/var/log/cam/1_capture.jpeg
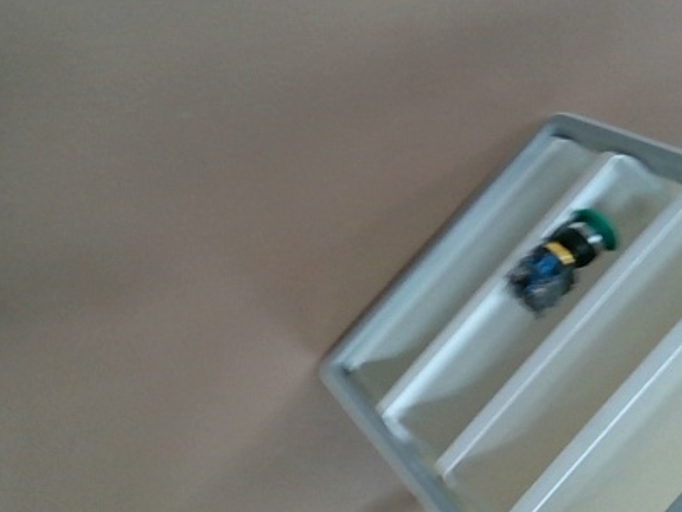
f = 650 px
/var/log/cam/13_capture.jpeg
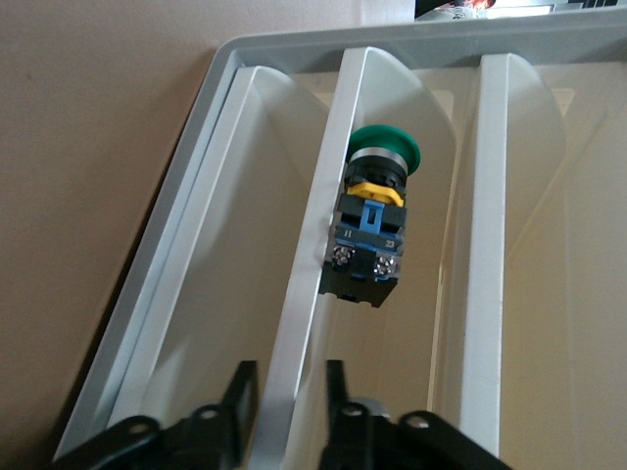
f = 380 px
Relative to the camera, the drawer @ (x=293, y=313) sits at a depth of 0.139 metres.
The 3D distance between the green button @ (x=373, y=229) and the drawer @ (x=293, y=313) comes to 0.044 metres.
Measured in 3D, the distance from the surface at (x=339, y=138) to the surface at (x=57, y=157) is 0.110 metres.
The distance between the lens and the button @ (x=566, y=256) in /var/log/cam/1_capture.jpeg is 0.435 metres.
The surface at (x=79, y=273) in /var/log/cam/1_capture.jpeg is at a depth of 0.417 metres.
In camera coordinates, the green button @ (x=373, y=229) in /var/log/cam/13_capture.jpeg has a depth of 0.148 metres.
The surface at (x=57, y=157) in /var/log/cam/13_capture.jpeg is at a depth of 0.136 metres.
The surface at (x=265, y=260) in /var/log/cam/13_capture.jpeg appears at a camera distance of 0.234 metres.
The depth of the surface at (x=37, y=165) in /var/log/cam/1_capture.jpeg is 0.383 metres.
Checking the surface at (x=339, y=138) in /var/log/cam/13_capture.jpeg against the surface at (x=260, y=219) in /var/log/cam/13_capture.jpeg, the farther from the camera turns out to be the surface at (x=260, y=219) in /var/log/cam/13_capture.jpeg.
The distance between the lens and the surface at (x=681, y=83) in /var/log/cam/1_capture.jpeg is 0.574 metres.
